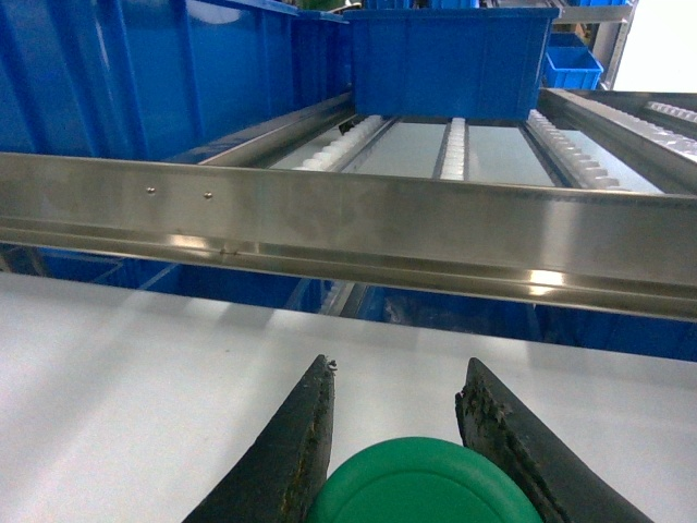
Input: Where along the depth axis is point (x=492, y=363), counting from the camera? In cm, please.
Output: approximately 41 cm
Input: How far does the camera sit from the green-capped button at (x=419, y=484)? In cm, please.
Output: approximately 7 cm
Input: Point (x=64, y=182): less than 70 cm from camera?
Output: yes
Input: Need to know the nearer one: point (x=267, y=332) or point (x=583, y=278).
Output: point (x=583, y=278)
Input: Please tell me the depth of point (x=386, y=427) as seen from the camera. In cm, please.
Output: approximately 36 cm
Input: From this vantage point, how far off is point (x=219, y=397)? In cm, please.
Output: approximately 39 cm
